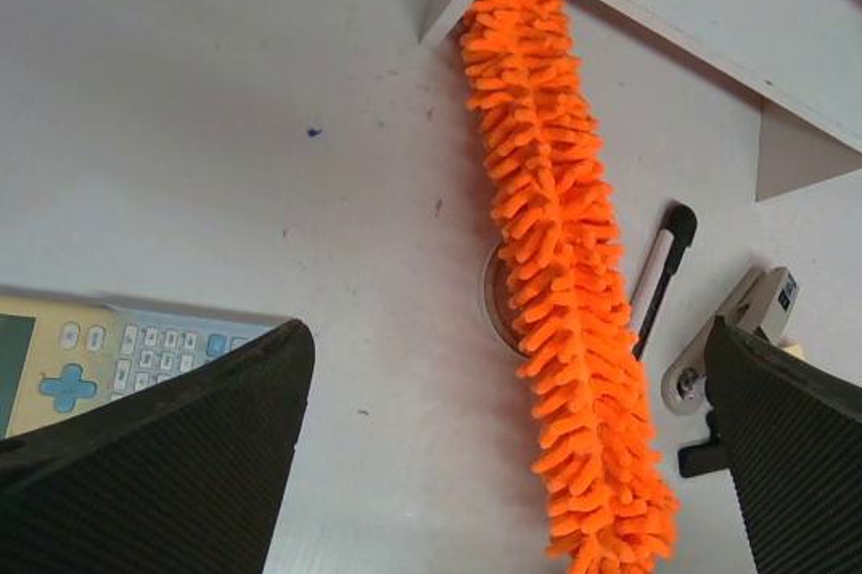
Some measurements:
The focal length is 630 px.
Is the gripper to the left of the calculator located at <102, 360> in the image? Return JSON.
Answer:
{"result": false}
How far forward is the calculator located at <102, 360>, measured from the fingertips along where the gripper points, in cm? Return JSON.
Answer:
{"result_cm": 6.9}
